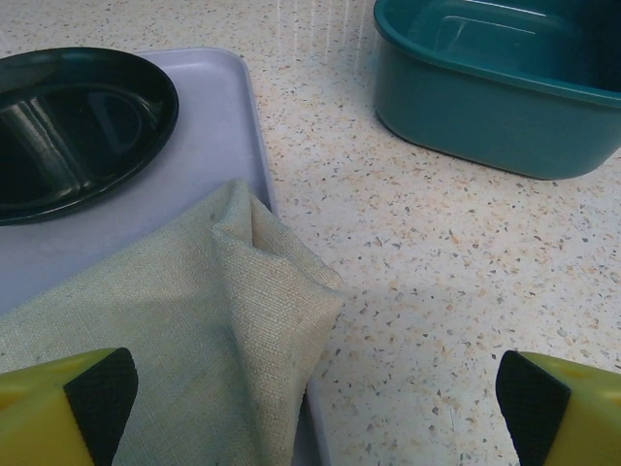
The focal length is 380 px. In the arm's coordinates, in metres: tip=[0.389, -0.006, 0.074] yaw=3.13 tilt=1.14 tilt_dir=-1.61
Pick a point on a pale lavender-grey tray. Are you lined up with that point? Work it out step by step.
Pale lavender-grey tray: pixel (208, 116)
Where the gripper would land if lowered vertically: (308, 418)
Gap right in the picture ≈ -0.068 m
Gap up in the picture ≈ 0.178 m
Picture right, in the arm's axes = (cos(yaw), sin(yaw)) = (cos(3.13), sin(3.13)) = (-1.000, 0.012)
Picture up, in the arm's axes = (-sin(yaw), cos(yaw)) = (-0.012, -1.000)
Move = gap right · picture right + gap up · picture up = -0.068 · (-1.000, 0.012) + 0.178 · (-0.012, -1.000) = (0.066, -0.179) m
Target = tip + move = (0.389, -0.006) + (0.066, -0.179) = (0.455, -0.185) m
Length of the move = √(0.066² + (-0.179)²) = 0.191 m
Lined up (within 0.02 m)? 0.191 ≥ 0.02, so no
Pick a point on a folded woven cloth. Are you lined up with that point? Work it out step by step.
Folded woven cloth: pixel (194, 320)
Where the gripper would land if lowered vertically: (308, 418)
Gap right in the picture ≈ -0.043 m
Gap up in the picture ≈ 0.029 m
Picture right, in the arm's axes = (cos(yaw), sin(yaw)) = (cos(3.13), sin(3.13)) = (-1.000, 0.012)
Picture up, in the arm's axes = (-sin(yaw), cos(yaw)) = (-0.012, -1.000)
Move = gap right · picture right + gap up · picture up = -0.043 · (-1.000, 0.012) + 0.029 · (-0.012, -1.000) = (0.043, -0.030) m
Target = tip + move = (0.389, -0.006) + (0.043, -0.030) = (0.432, -0.036) m
Length of the move = √(0.043² + (-0.030)²) = 0.052 m
Lined up (within 0.02 m)? 0.052 ≥ 0.02, so no
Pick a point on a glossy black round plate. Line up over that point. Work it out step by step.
Glossy black round plate: pixel (67, 127)
Where the gripper would land if lowered vertically: (308, 418)
Gap right in the picture ≈ -0.147 m
Gap up in the picture ≈ 0.154 m
Picture right, in the arm's axes = (cos(yaw), sin(yaw)) = (cos(3.13), sin(3.13)) = (-1.000, 0.012)
Picture up, in the arm's axes = (-sin(yaw), cos(yaw)) = (-0.012, -1.000)
Move = gap right · picture right + gap up · picture up = -0.147 · (-1.000, 0.012) + 0.154 · (-0.012, -1.000) = (0.145, -0.156) m
Target = tip + move = (0.389, -0.006) + (0.145, -0.156) = (0.534, -0.162) m
Length of the move = √(0.145² + (-0.156)²) = 0.213 m
Lined up before the move (within 0.02 m)? 0.213 ≥ 0.02, so no
